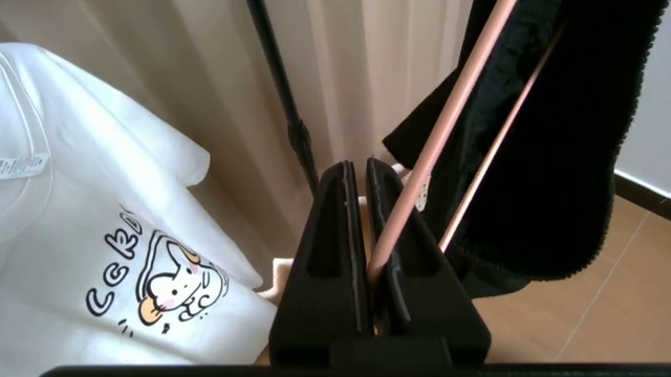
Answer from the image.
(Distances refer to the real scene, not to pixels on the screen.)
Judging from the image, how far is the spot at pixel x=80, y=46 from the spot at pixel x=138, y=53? Approx. 8.8cm.
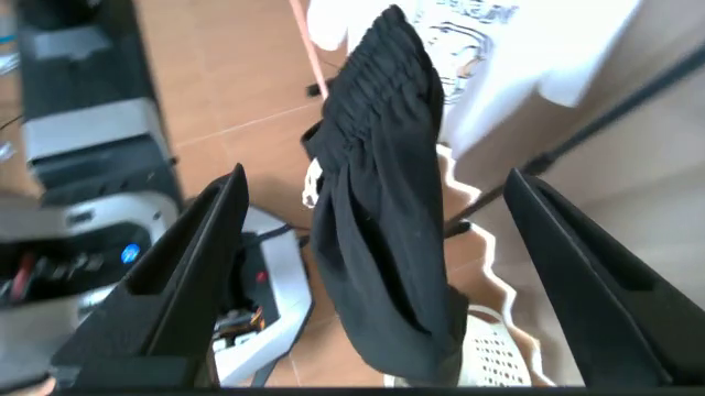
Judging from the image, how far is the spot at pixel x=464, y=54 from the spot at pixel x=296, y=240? Approx. 67.3cm.
